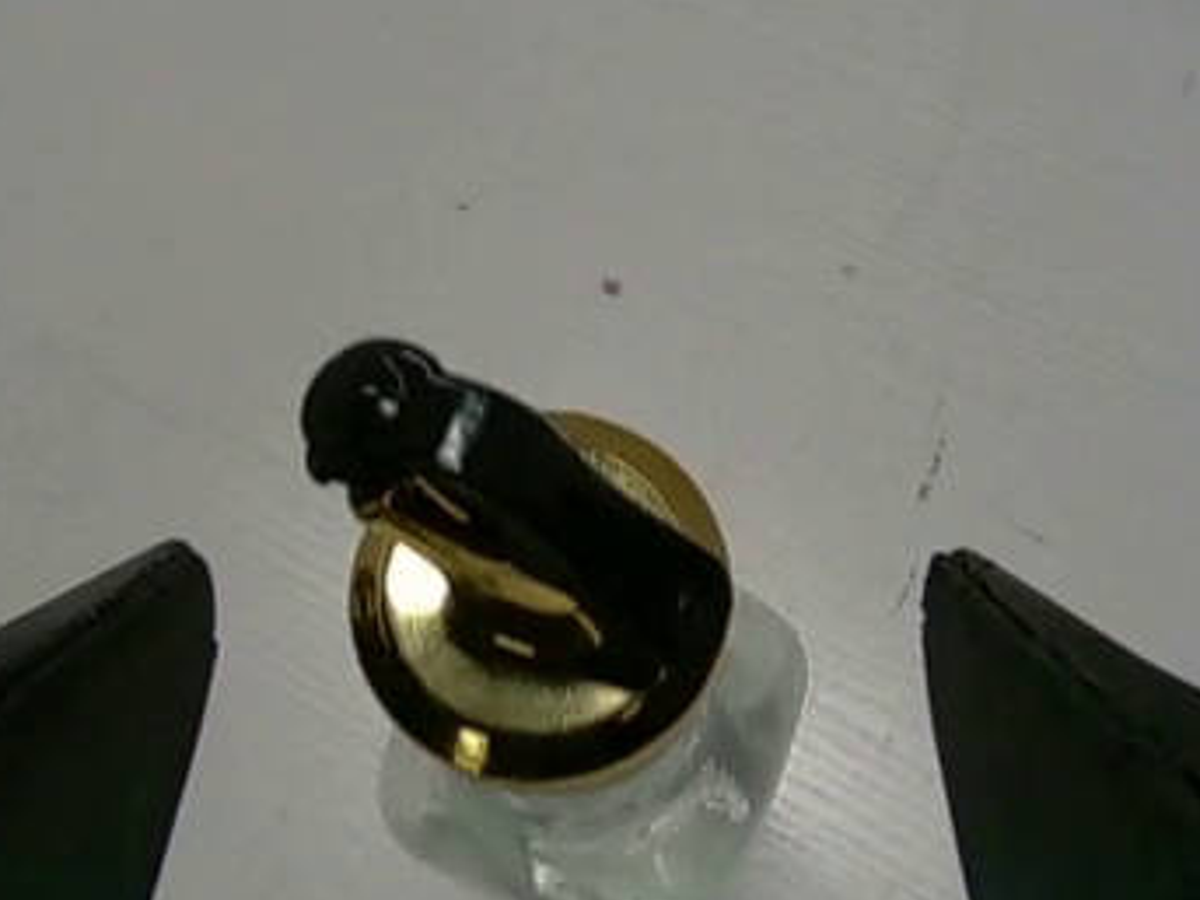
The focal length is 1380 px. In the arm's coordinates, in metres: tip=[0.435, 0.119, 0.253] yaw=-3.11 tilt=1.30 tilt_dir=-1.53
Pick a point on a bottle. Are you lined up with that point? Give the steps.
Bottle: at (589, 695)
Where the gripper would land if lowered vertically: (633, 846)
Gap right in the image ≈ 0.004 m
Gap up in the image ≈ -0.018 m (measured in the arm's xy plane; from this camera angle, the point appears above the landing spot)
Image right, in the arm's axes = (cos(yaw), sin(yaw)) = (cos(-3.11), sin(-3.11)) = (-1.000, -0.032)
Image up, in the arm's axes = (-sin(yaw), cos(yaw)) = (0.032, -1.000)
Move = gap right × image right + gap up × image up = 0.004 × (-1.000, -0.032) + (-0.018) × (0.032, -1.000) = (-0.005, 0.018) m
Target = tip + move = (0.435, 0.119) + (-0.005, 0.018) = (0.430, 0.137) m
Length of the move = √((-0.005)² + 0.018²) = 0.019 m
Lined up (within 0.02 m)? 0.019 < 0.02, so yes
